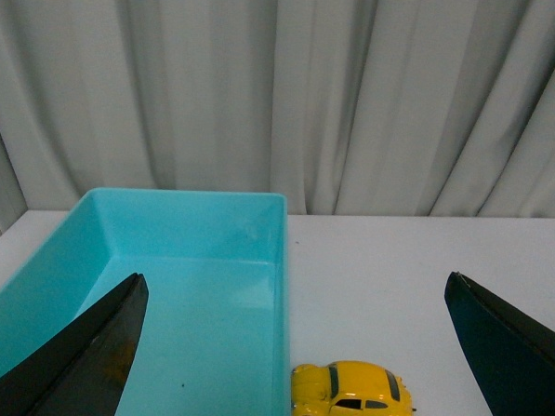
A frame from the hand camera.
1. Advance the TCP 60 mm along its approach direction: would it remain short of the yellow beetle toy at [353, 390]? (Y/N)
Y
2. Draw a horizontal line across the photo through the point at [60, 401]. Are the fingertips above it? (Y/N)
Y.
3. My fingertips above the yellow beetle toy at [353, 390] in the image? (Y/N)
Y.
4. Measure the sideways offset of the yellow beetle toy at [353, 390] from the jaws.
Best guess: 7 cm right.
